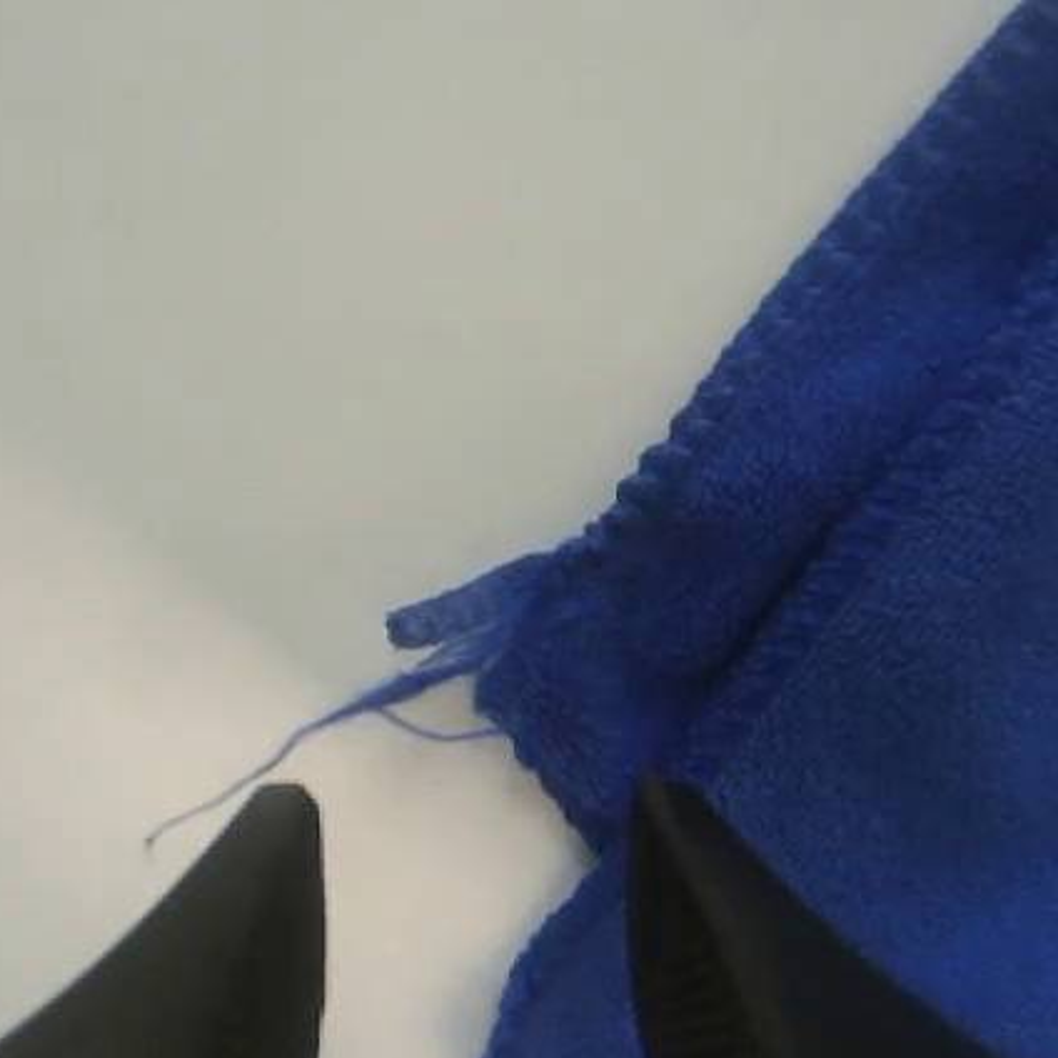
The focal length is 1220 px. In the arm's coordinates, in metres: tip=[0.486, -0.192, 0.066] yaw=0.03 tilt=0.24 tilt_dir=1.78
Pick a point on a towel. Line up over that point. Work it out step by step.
Towel: pixel (961, 627)
Going straight down, the gripper lands at: (482, 764)
Offset right in the picture ~ 0.055 m
Offset up in the picture ~ 0.020 m
Picture right, in the arm's axes = (cos(yaw), sin(yaw)) = (cos(0.03), sin(0.03)) = (1.000, 0.030)
Picture up, in the arm's axes = (-sin(yaw), cos(yaw)) = (-0.030, 1.000)
Move = offset right * picture right + offset up * picture up = 0.055 * (1.000, 0.030) + 0.020 * (-0.030, 1.000) = (0.054, 0.022) m
Target = tip + move = (0.486, -0.192) + (0.054, 0.022) = (0.540, -0.170) m
Distance to move = sqrt(0.054**2 + 0.022**2) = 0.058 m
Lined up to begin with (within 0.02 m)? 0.058 >= 0.02, so no
